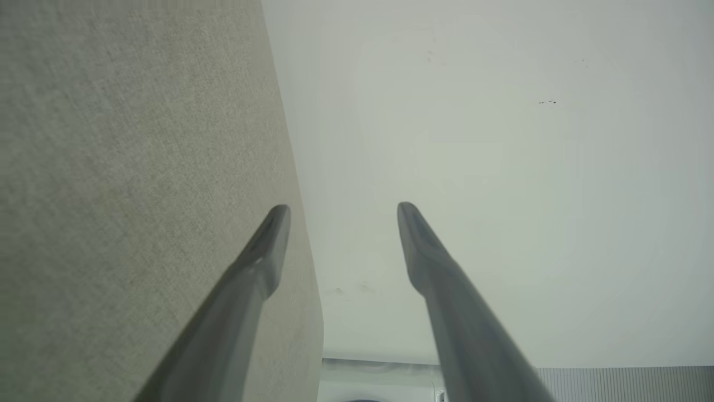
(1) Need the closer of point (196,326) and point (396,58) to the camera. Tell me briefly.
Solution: That would be point (196,326).
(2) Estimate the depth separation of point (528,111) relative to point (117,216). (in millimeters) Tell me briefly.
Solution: Roughly 438 millimeters.
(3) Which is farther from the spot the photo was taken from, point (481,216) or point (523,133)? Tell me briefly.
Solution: Point (481,216) is further.
